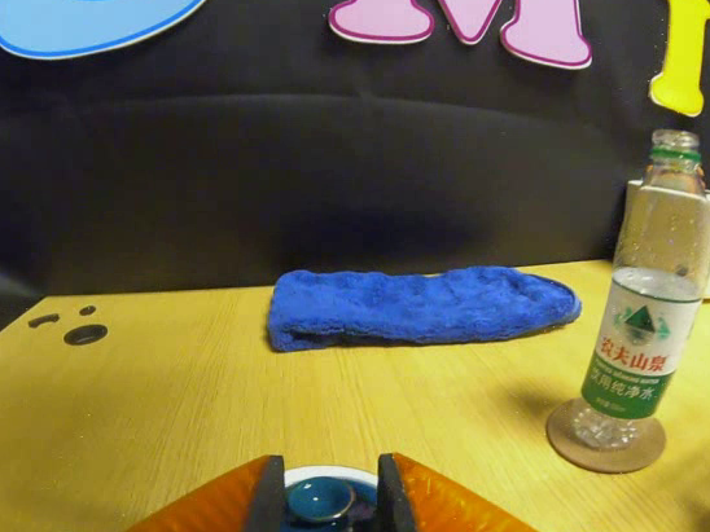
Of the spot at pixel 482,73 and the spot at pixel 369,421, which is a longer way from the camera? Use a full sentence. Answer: Comparing the spot at pixel 369,421 and the spot at pixel 482,73, the more distant object is the spot at pixel 482,73.
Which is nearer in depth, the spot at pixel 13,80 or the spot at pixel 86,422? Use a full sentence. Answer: When the spot at pixel 13,80 and the spot at pixel 86,422 are compared by distance to the camera, the closer is the spot at pixel 86,422.
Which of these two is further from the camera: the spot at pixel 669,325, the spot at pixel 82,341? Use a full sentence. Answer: Measured from the camera, the farther of the spot at pixel 669,325 and the spot at pixel 82,341 is the spot at pixel 82,341.
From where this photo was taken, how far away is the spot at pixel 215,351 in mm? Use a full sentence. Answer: Seen from the camera, the spot at pixel 215,351 lies at a depth of 391 millimeters.
